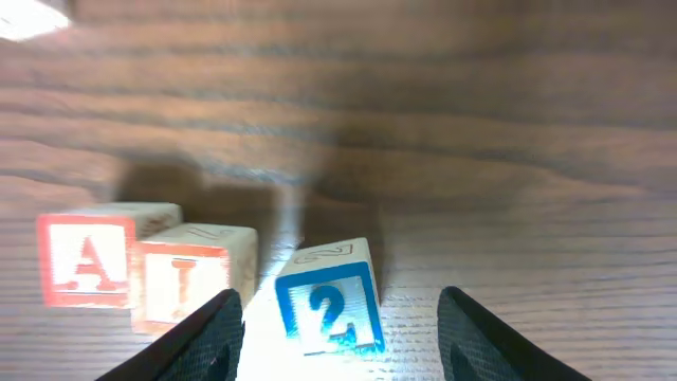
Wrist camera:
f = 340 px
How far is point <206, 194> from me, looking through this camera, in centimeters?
13.4 cm

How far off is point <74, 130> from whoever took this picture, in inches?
5.4 in

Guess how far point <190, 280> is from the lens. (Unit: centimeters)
10.5 cm

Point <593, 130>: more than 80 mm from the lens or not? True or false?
True

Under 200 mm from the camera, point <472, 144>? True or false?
True

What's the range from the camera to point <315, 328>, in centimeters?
10.2 cm

